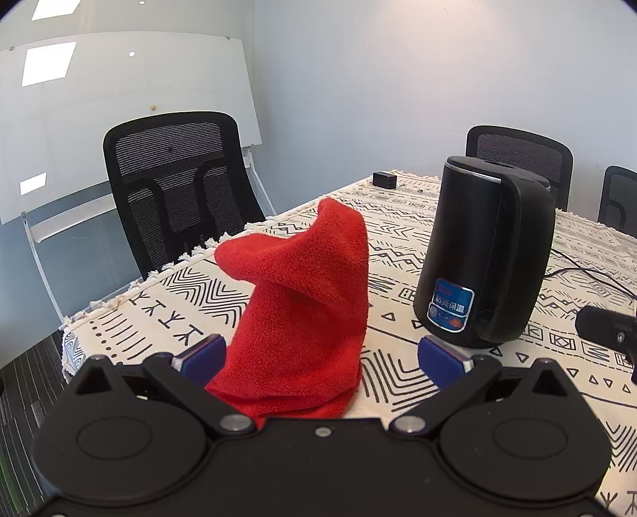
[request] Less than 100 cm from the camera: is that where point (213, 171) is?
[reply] Yep
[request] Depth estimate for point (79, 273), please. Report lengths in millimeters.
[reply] From where the picture was taken, point (79, 273) is about 1128 mm away.
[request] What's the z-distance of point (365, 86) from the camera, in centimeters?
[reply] Measured from the camera, point (365, 86) is 155.8 cm away.
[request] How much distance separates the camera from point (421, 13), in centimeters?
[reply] From the viewpoint of this photo, point (421, 13) is 117.5 cm away.
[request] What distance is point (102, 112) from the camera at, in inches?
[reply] The z-distance from the camera to point (102, 112) is 39.4 in.
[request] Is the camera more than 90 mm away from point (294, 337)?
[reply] Yep
